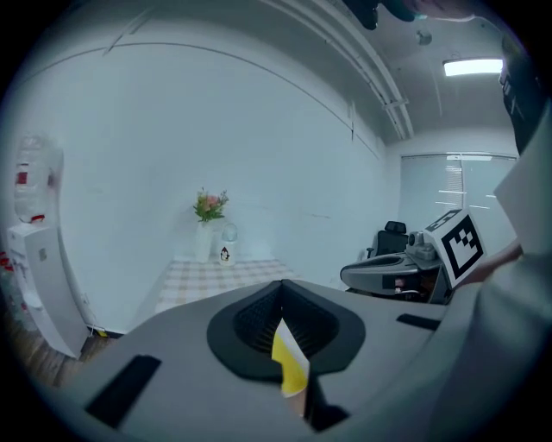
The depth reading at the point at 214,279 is 48.2 cm.
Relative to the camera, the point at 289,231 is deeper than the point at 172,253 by 33.5 cm.
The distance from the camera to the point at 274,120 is 75.7 cm.
